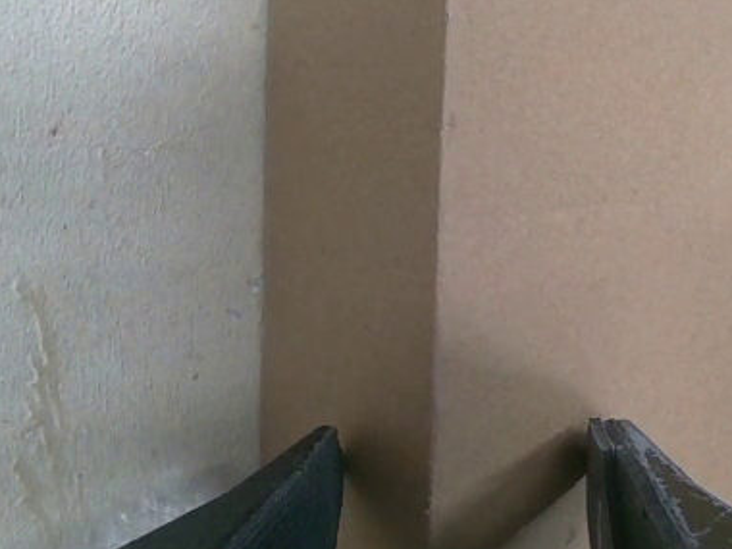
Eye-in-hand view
[INFO] farther one between the spot at pixel (719,355) and the spot at pixel (465,4): The spot at pixel (719,355)
[INFO] depth to the spot at pixel (418,122): 5.1 in
[INFO] farthest of the spot at pixel (482,180) and the spot at pixel (164,301): The spot at pixel (164,301)
[INFO] the spot at pixel (108,407) depth estimate: 6.6 in
[INFO] viewer distance to the spot at pixel (85,490): 6.6 in
